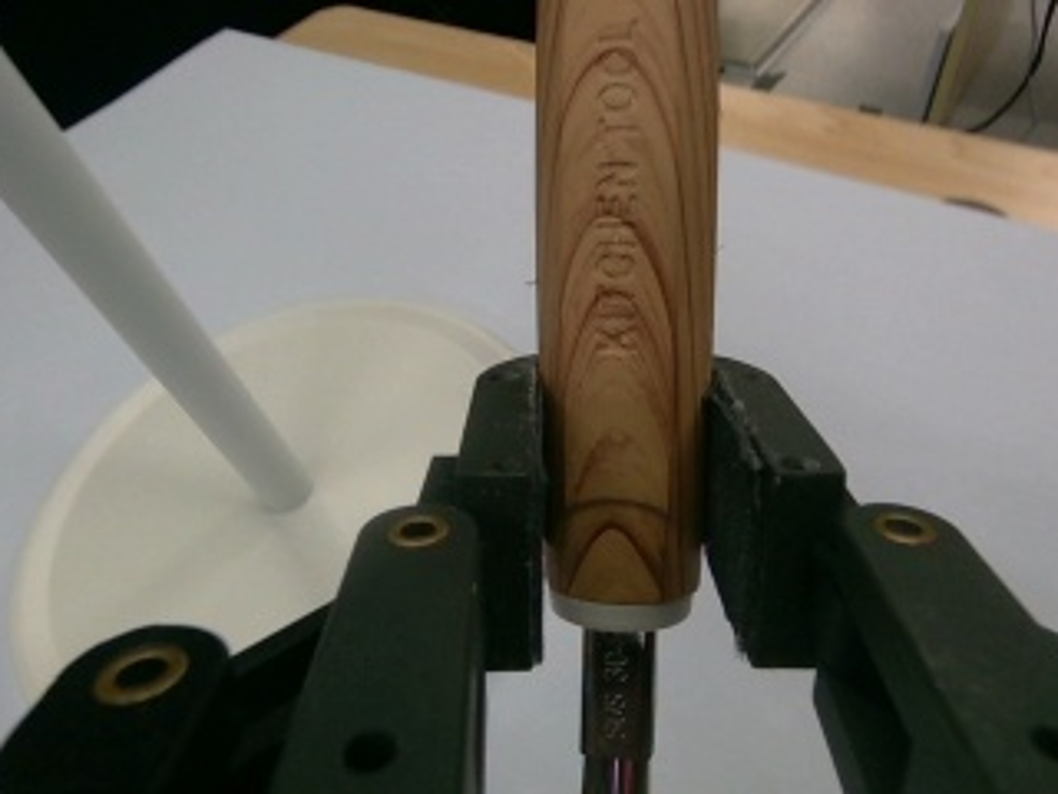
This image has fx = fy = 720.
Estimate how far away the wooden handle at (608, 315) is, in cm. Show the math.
Actual size: about 2.3 cm
Endpoints: (540, 315), (712, 315)
Apparent size = 712 - 540 = 172 px
Distance from the camera = focal length * actual size / apparent size = 720 * 2.3 / 172 = 9.6 cm
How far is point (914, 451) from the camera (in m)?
0.266
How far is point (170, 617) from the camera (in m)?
0.250
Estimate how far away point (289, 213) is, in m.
0.409
